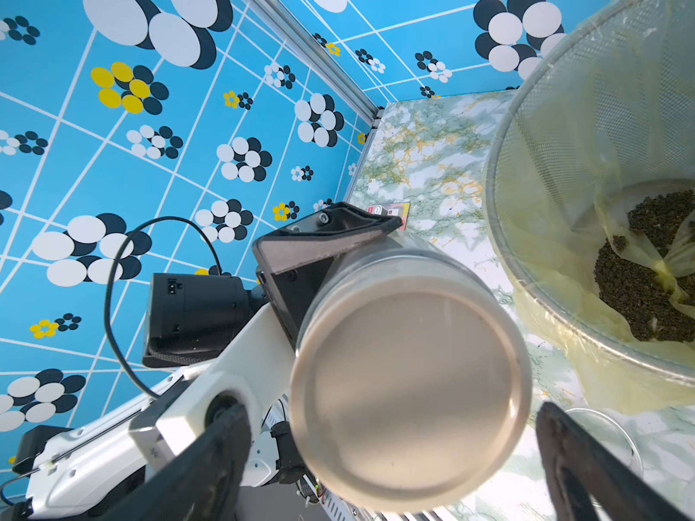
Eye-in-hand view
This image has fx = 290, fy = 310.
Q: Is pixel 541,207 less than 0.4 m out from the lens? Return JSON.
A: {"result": true}
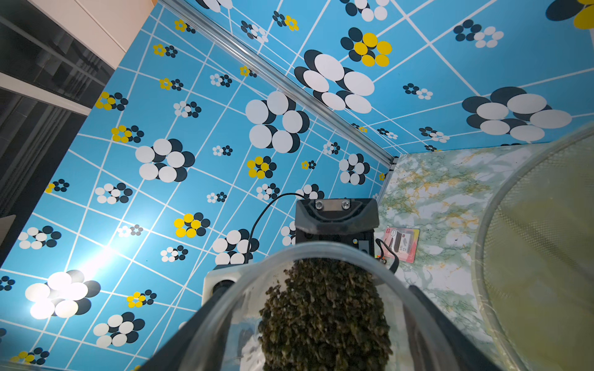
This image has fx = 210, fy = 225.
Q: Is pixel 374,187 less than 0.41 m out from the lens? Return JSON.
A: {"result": false}
